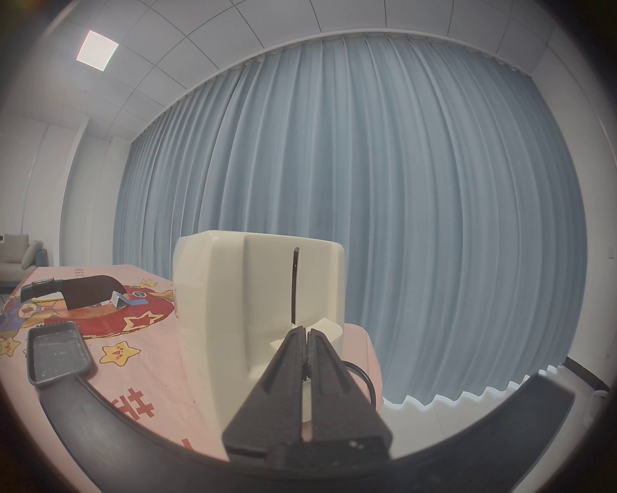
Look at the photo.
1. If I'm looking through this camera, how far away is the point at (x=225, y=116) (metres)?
approx. 1.072 m
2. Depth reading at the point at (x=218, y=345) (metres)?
approx. 0.071 m
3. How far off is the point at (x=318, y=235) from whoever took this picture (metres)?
approx. 0.824 m
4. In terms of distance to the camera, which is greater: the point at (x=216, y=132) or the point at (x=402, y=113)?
the point at (x=216, y=132)
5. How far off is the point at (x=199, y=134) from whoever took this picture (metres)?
approx. 1.194 m
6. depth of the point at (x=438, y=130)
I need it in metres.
approx. 0.667 m
